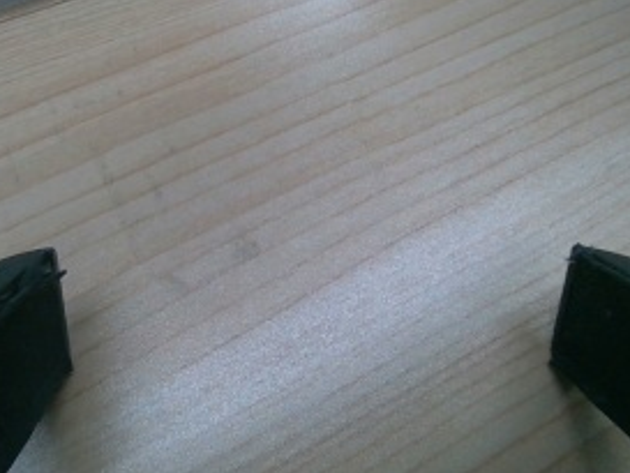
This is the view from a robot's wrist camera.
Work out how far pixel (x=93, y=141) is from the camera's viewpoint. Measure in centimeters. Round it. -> Roughly 11 cm.
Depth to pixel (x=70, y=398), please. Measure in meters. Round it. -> Roughly 0.09 m.
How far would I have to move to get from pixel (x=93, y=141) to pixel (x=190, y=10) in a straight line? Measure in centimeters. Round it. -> Roughly 5 cm.
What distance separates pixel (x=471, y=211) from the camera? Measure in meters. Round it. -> Roughly 0.11 m.
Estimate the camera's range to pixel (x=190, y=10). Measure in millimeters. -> Roughly 136 mm.
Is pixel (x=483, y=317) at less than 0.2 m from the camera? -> Yes.
